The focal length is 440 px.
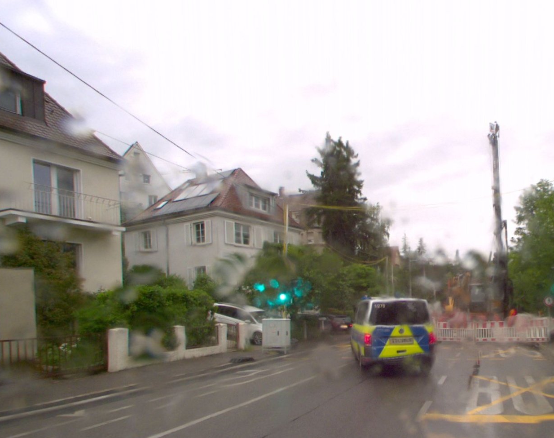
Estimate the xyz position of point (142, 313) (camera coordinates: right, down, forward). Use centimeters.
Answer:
(-393, 297, 1487)

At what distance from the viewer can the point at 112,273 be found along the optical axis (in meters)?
21.6

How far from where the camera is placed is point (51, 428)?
6785mm

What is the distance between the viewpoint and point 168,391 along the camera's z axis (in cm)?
955

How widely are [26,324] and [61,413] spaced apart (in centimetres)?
982

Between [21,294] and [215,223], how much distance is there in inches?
618

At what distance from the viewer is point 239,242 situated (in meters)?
36.5

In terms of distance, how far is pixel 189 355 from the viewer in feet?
50.9

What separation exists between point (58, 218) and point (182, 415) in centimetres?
1430

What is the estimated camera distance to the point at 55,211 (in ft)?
68.1

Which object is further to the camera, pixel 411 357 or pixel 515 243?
pixel 515 243

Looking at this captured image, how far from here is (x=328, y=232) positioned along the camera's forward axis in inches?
1910

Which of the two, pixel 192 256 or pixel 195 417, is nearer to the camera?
pixel 195 417

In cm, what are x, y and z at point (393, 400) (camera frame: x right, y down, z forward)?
(198, 311, 711)

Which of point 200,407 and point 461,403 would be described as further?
point 200,407

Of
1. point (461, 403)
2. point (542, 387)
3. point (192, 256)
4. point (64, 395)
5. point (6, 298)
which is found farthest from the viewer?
point (192, 256)

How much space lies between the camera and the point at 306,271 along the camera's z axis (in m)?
22.9

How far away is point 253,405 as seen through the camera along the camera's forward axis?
24.5 ft

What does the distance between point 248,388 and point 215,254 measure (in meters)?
22.7

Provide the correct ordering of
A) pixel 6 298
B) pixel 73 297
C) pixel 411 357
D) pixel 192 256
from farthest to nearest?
pixel 192 256 → pixel 73 297 → pixel 6 298 → pixel 411 357

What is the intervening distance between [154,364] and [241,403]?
723 cm

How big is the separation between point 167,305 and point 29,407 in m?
6.95

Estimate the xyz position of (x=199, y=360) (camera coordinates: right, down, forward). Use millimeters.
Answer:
(-2502, 4683, 15280)
